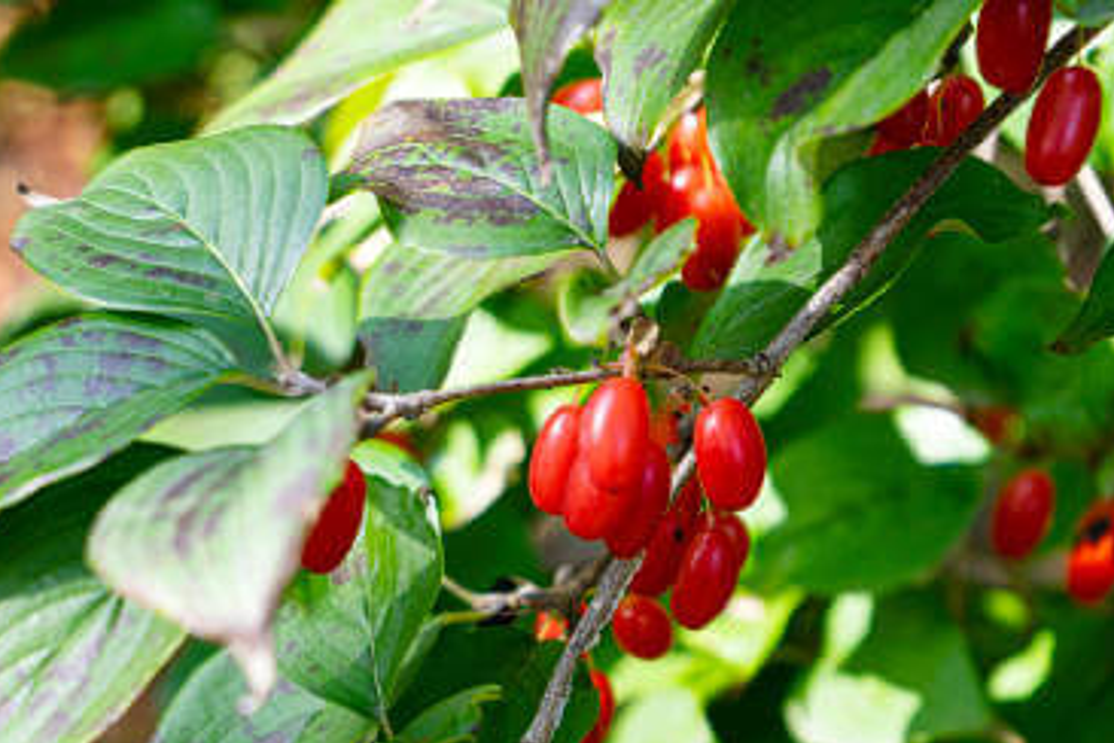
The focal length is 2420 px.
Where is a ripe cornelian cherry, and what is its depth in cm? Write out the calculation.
Pixel: (1063, 126)
Edges: (1045, 184), (1078, 65)
Size in pixels = sqrt((1078 - 1045)^2 + (184 - 65)^2) = 123 px
Real size ≈ 1.6 cm
Depth = focal length * real size / size in pixels = 2420 * 1.6 / 123 = 31.5 cm
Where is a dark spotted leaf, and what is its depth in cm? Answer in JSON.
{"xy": [7, 443], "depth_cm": 28.7}
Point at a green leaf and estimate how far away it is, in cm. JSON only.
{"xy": [19, 665], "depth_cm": 30.1}
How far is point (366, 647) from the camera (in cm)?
32.5
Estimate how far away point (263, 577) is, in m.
0.247
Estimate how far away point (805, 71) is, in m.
0.285
